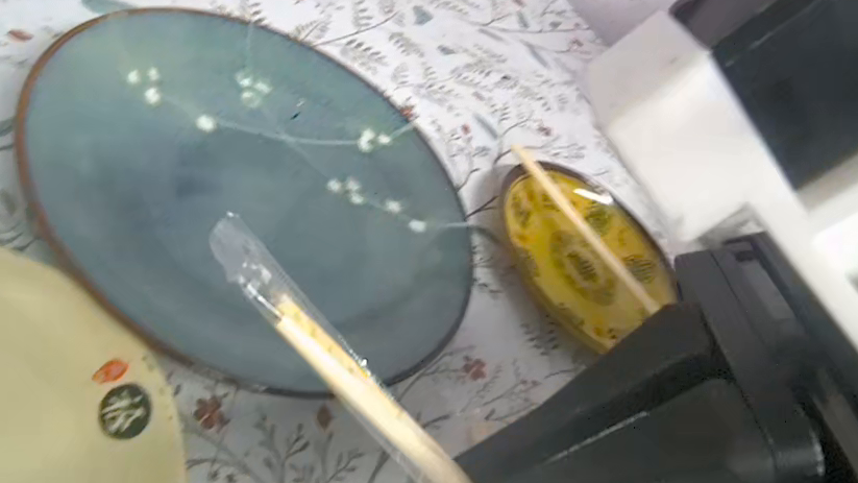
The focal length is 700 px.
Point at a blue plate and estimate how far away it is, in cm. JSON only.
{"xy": [186, 117], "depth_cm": 32.0}
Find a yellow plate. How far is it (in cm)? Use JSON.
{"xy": [560, 268], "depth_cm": 43.0}
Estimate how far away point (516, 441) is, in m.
0.171
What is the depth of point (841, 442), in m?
0.128
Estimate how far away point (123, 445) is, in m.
0.222
